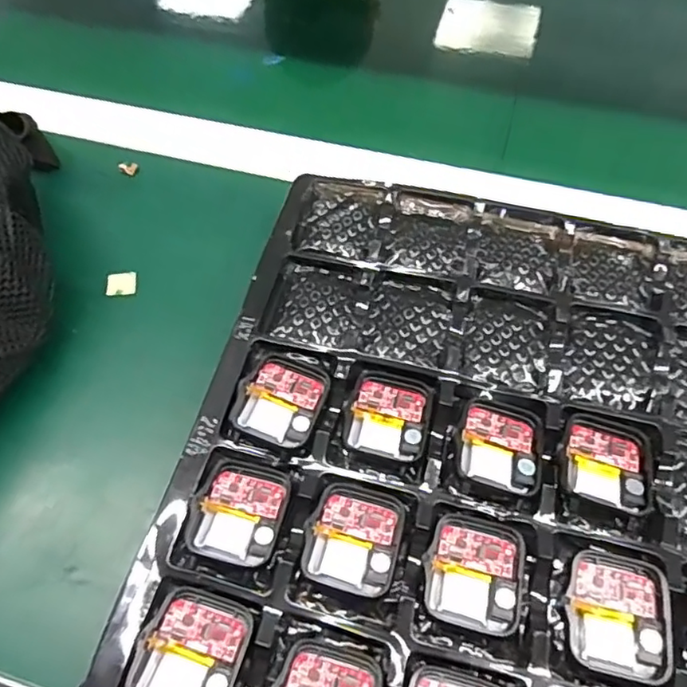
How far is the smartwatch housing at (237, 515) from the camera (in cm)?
24.4
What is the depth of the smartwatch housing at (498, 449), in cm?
25.5
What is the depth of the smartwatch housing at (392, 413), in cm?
26.5
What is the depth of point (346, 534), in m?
0.234
